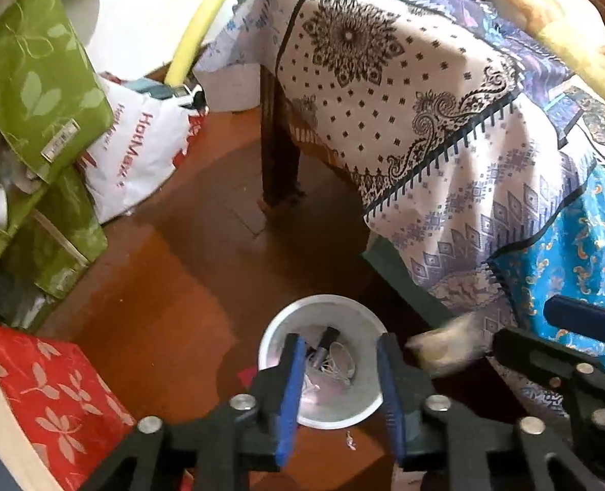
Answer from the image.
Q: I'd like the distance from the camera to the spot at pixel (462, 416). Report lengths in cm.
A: About 6.3 centimeters from the camera.
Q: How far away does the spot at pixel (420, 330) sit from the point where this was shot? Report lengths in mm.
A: Estimated at 614 millimeters.
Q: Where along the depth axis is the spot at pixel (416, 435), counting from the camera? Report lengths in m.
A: The spot at pixel (416, 435) sits about 0.063 meters away.
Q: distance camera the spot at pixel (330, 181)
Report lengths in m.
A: Estimated at 0.743 meters.
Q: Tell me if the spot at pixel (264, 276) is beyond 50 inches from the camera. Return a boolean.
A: False
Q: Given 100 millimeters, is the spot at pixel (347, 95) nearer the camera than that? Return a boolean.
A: False
